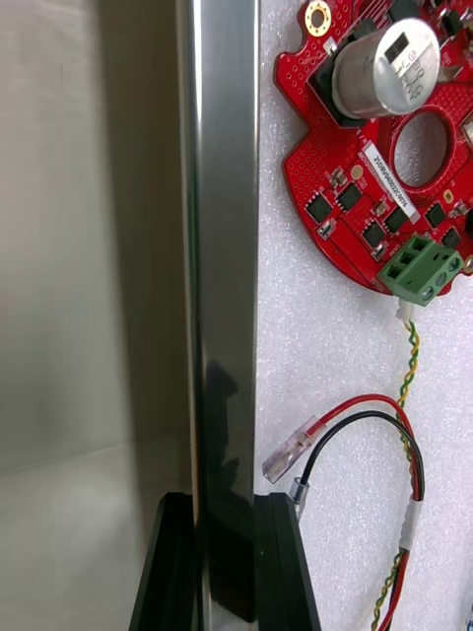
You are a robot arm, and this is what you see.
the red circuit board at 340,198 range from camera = 11.8 cm.
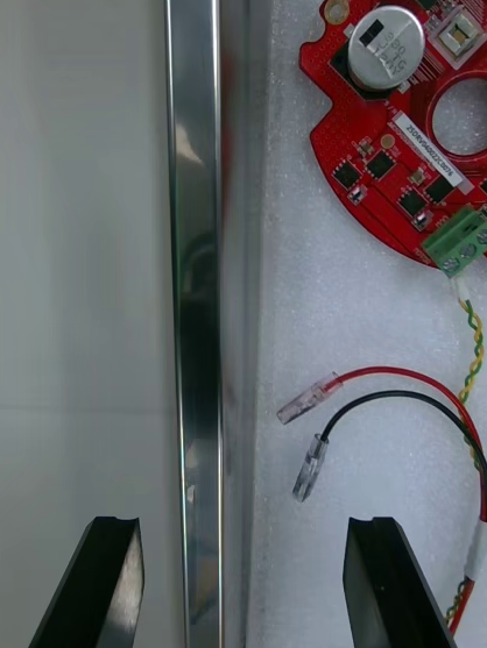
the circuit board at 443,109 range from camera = 11.4 cm.
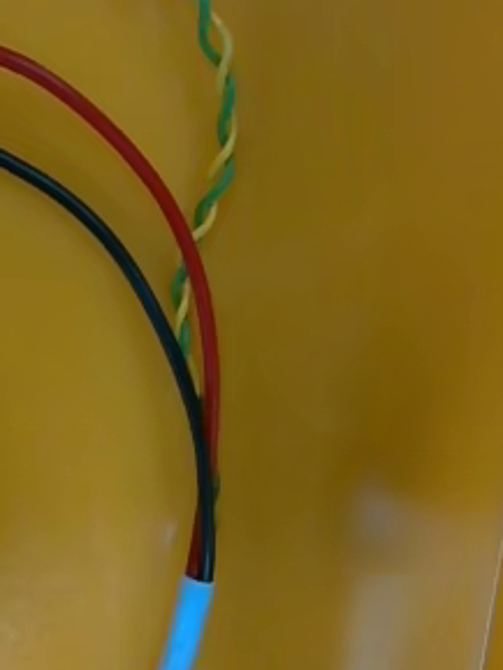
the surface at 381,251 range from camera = 11.7 cm.
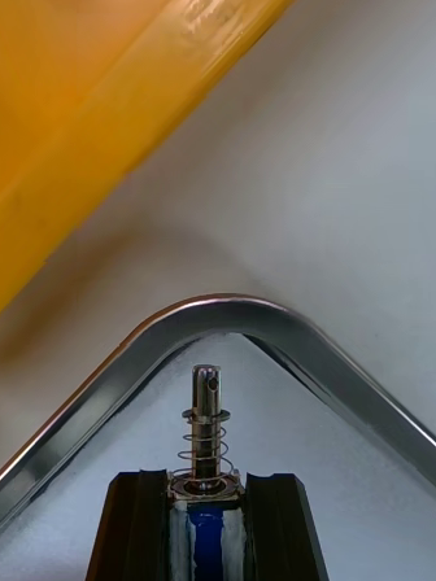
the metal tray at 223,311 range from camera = 15.3 cm.
